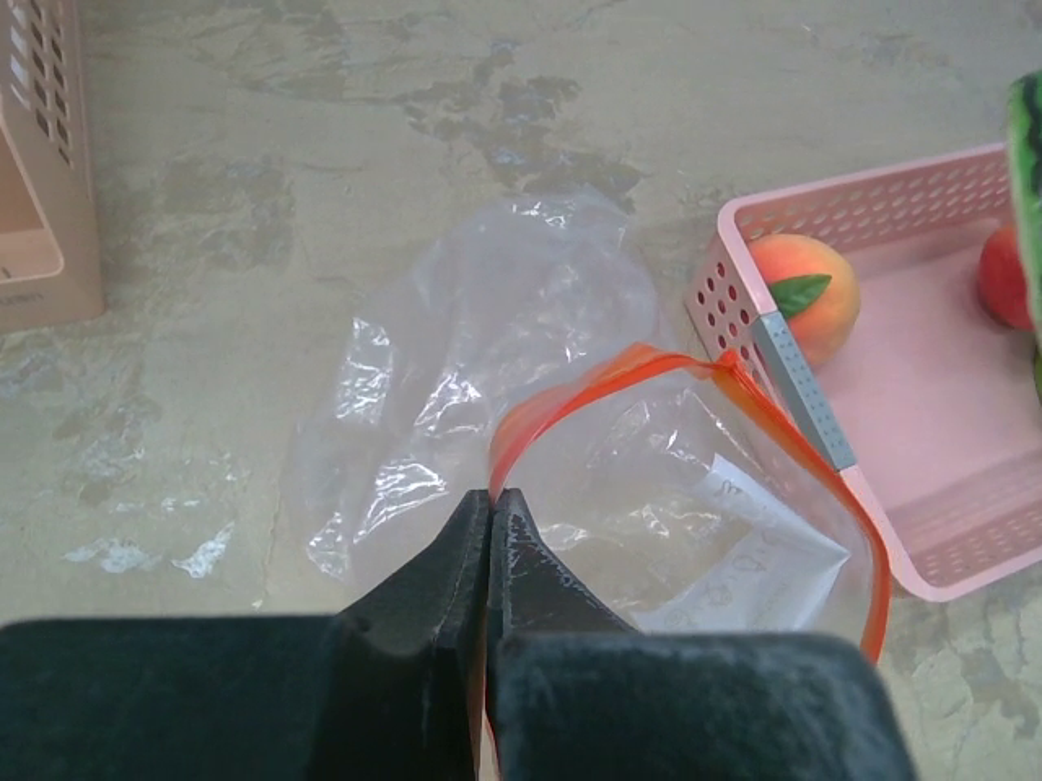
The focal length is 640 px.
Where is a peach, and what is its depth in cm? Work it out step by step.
Pixel: (811, 280)
Edges: (788, 235), (843, 344)
Size in the image = √((843 - 788)² + (344 - 235)²) = 122 px
Actual size ≈ 6.4 cm
Depth = focal length · actual size / size in the image = 640 · 6.4 / 122 = 33.6 cm
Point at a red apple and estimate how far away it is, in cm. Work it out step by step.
Pixel: (1000, 275)
Edges: (992, 234), (1009, 325)
Size in the image = √((1009 - 992)² + (325 - 234)²) = 93 px
Actual size ≈ 5.9 cm
Depth = focal length · actual size / size in the image = 640 · 5.9 / 93 = 40.6 cm
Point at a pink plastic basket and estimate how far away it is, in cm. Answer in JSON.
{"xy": [928, 397], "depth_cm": 39.6}
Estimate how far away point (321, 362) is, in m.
0.345
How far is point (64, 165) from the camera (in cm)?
32.8
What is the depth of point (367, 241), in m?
0.376
